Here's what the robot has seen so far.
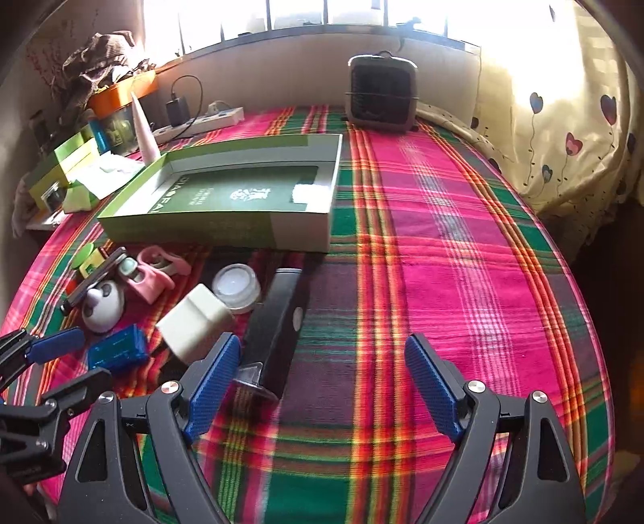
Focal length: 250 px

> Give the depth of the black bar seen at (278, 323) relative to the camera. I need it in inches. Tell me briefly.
Approximately 4.6 inches.
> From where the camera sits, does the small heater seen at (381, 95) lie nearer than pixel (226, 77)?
yes
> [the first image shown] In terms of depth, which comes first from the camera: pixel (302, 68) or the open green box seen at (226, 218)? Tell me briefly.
I'd say the open green box seen at (226, 218).
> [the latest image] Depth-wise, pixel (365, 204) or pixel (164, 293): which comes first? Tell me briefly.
Pixel (164, 293), by the look of it.
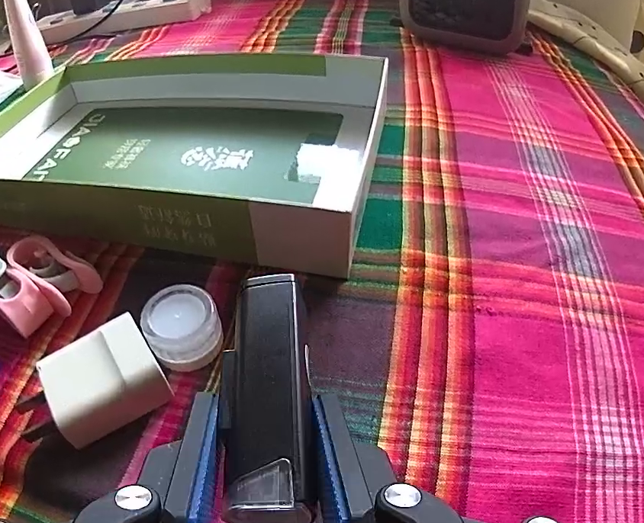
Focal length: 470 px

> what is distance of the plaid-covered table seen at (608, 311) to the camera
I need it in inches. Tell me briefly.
Looks like 6.9 inches.
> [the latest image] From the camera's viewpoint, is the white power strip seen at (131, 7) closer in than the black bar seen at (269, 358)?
no
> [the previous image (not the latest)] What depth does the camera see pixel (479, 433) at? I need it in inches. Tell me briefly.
Its depth is about 1.8 inches.
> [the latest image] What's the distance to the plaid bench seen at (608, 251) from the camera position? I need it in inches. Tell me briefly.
Roughly 7.9 inches from the viewpoint.
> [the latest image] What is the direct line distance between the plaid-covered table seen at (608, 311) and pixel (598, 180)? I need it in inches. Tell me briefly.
They're about 4.2 inches apart.
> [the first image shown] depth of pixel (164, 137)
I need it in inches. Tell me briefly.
16.8 inches, roughly.
